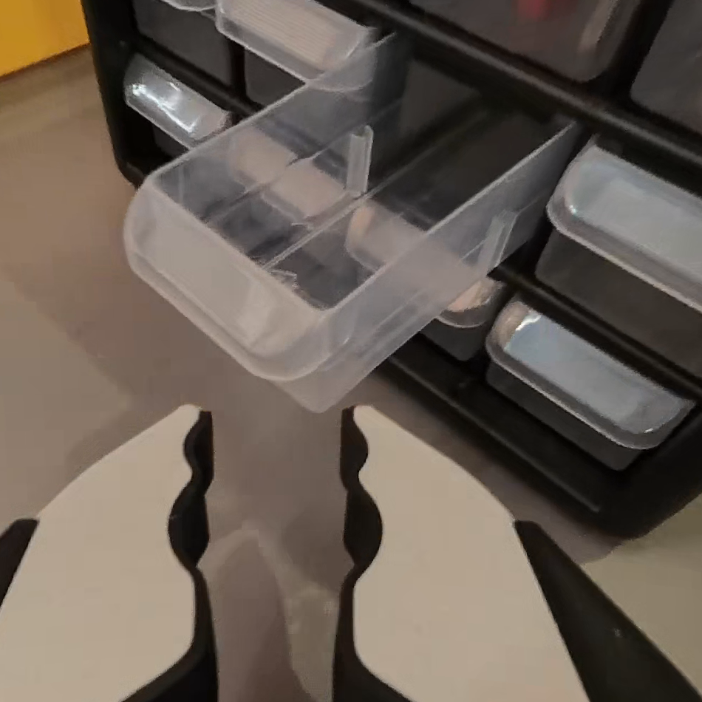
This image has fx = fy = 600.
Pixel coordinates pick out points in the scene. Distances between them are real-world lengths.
* **dist the spot at pixel (x=206, y=561) to the spot at pixel (x=443, y=564):** 11.7 centimeters
* **the spot at pixel (x=588, y=423) camera distance:** 17.2 centimeters
* **the spot at pixel (x=625, y=648) depth from viewpoint:** 7.2 centimeters
